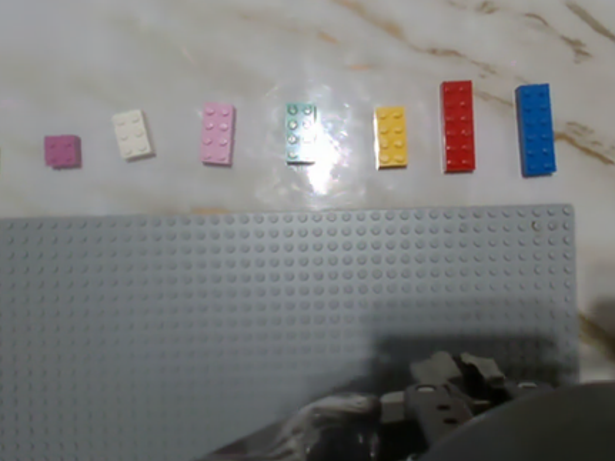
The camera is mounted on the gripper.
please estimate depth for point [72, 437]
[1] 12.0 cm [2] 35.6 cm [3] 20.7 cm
2
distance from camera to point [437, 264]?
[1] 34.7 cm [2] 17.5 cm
1
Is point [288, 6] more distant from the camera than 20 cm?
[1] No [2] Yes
2
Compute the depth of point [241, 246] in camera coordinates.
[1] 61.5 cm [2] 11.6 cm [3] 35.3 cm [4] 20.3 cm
3
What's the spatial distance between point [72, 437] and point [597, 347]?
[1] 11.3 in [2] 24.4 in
1
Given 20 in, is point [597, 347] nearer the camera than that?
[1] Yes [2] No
1
